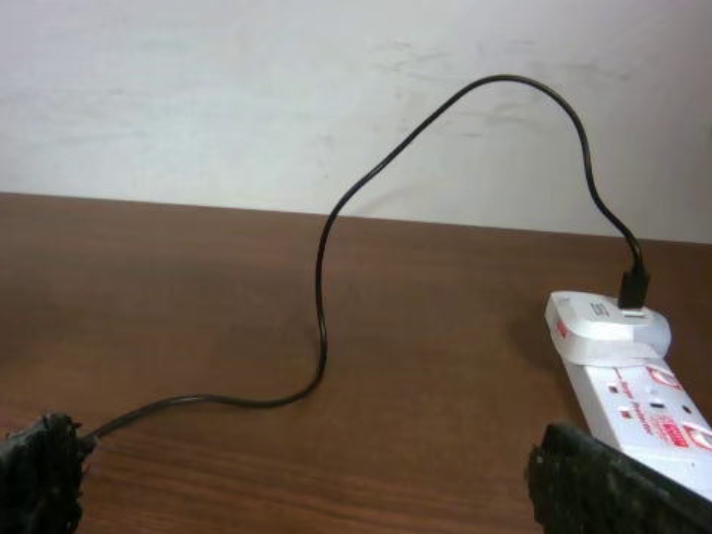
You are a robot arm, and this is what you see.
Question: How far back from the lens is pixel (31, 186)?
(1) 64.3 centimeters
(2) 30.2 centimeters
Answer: 1

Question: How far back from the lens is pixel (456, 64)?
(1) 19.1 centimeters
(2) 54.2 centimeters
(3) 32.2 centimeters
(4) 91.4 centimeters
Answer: 2

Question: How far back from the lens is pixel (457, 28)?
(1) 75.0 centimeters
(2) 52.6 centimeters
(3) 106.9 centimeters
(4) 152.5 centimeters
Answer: 2

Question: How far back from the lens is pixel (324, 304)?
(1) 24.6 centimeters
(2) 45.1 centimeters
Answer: 2

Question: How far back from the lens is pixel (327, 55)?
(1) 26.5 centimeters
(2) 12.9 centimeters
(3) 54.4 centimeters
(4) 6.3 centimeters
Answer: 3

